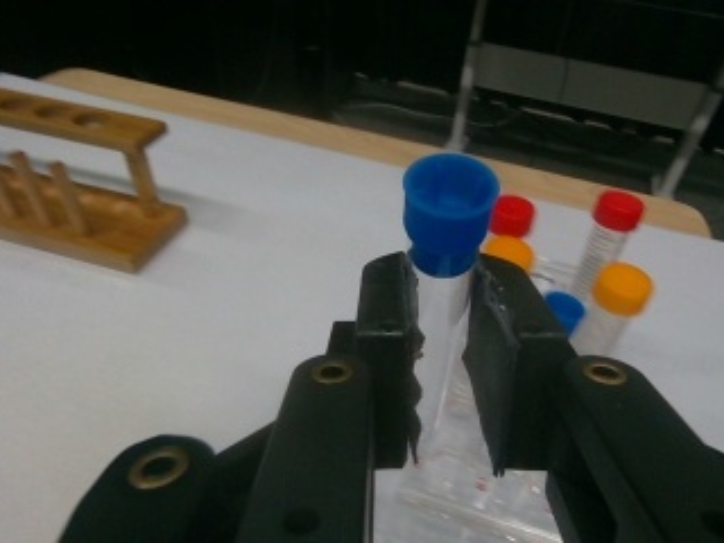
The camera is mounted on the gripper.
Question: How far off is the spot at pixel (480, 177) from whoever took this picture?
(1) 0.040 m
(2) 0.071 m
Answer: 2

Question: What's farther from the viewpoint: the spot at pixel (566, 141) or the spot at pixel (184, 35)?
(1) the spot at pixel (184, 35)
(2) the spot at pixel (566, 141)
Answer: 2

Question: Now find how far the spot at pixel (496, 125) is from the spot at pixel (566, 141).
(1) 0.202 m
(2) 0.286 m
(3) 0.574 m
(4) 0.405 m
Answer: 2

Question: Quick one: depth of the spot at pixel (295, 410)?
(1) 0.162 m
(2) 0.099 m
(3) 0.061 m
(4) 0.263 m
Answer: 3

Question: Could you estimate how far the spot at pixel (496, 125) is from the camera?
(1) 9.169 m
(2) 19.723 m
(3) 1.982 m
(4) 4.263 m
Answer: 3

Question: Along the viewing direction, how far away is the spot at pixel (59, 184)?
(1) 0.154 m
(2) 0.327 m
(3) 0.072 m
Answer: 2

